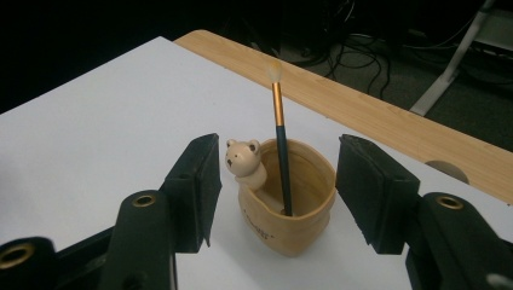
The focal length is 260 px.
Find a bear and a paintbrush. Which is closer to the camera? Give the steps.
Bear: at (245, 166), depth ≈ 18.9 cm
Paintbrush: at (283, 162), depth ≈ 21.5 cm
Depths: 18.9 < 21.5
Closer to the camera: bear
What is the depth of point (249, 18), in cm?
146.9
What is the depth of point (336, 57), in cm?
168.4
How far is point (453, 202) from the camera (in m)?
0.068
